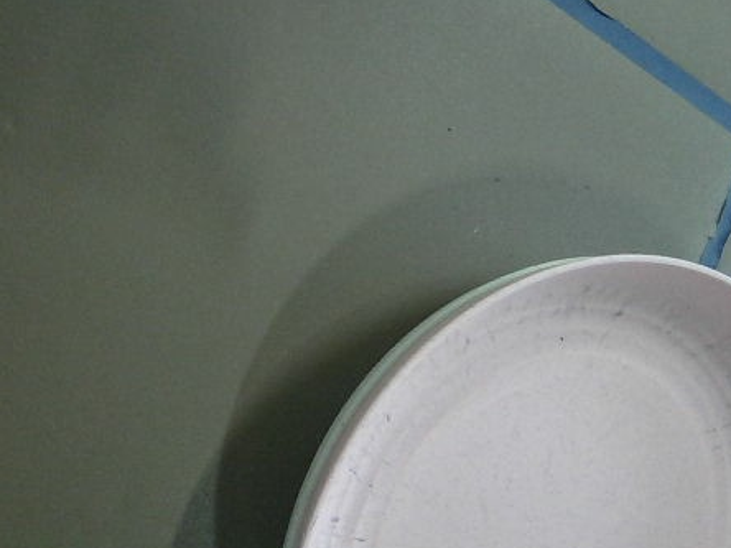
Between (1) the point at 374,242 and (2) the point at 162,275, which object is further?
(1) the point at 374,242

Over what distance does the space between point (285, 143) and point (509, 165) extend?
0.09 meters

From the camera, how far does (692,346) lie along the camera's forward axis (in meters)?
0.30

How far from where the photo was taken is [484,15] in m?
0.27

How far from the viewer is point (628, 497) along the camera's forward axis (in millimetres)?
301

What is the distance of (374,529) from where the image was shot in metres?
0.26

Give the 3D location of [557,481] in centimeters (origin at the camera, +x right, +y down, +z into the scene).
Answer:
(6.9, 7.5, 28.7)

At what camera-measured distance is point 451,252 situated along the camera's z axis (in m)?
0.28

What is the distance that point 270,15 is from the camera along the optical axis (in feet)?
0.79

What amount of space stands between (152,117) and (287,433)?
112 millimetres

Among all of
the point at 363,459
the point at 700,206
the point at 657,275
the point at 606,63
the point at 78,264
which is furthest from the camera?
the point at 700,206

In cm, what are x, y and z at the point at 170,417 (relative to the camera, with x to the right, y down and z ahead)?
(-6.2, 4.5, 24.1)

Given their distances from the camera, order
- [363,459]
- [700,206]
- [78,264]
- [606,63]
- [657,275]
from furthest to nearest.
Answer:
1. [700,206]
2. [606,63]
3. [657,275]
4. [363,459]
5. [78,264]

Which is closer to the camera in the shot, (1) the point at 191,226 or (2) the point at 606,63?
(1) the point at 191,226

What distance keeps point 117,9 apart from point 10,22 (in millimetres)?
31

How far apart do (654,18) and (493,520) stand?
0.649 ft

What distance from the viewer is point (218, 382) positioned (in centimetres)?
24.6

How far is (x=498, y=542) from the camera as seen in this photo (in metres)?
0.28

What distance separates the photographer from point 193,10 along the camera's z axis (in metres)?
0.23

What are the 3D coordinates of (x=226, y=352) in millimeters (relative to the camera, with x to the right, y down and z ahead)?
(-45, 26, 246)

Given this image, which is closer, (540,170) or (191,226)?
(191,226)

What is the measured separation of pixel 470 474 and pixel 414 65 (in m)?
0.14

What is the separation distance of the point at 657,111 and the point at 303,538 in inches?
8.20
